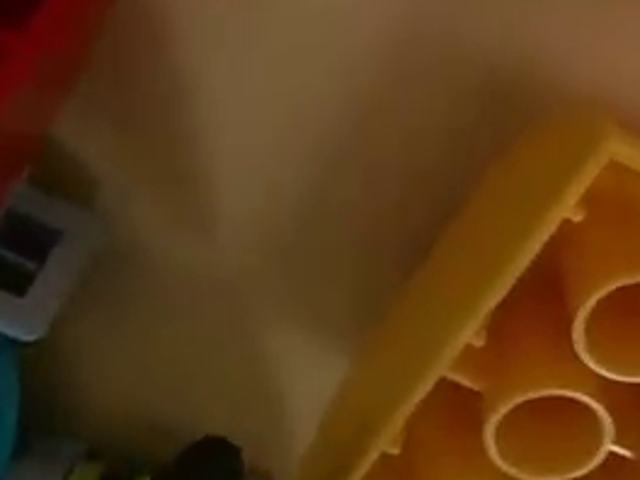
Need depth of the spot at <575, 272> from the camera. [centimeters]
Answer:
Its depth is about 8.7 centimeters.
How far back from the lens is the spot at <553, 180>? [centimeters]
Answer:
About 8.5 centimeters from the camera.
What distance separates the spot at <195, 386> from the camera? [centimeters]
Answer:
About 13.2 centimeters from the camera.
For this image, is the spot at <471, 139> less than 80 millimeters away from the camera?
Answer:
No.
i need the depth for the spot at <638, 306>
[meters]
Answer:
The camera is 0.092 meters from the spot at <638, 306>.
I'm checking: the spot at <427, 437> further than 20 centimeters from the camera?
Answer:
No.
